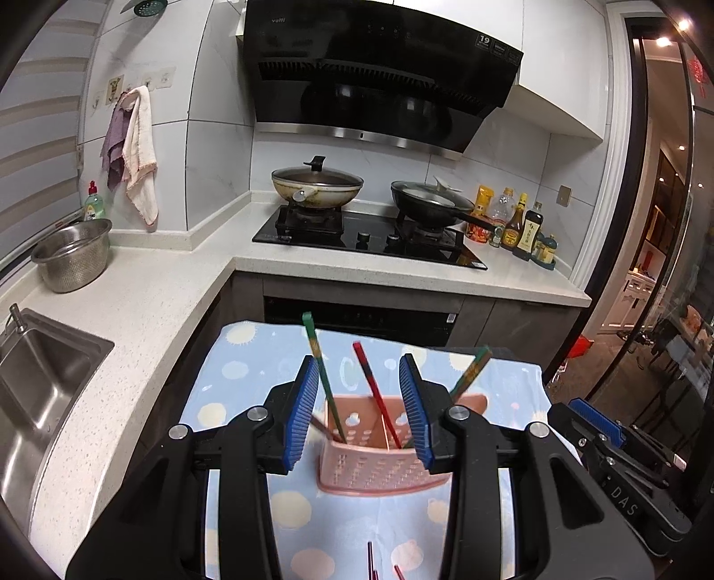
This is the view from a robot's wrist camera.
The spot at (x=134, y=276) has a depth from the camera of 50.3 centimeters.
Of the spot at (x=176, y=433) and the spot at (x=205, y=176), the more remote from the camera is the spot at (x=205, y=176).
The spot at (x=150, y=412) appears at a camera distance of 29.6 centimeters.
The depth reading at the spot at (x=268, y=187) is 114.7 centimeters.
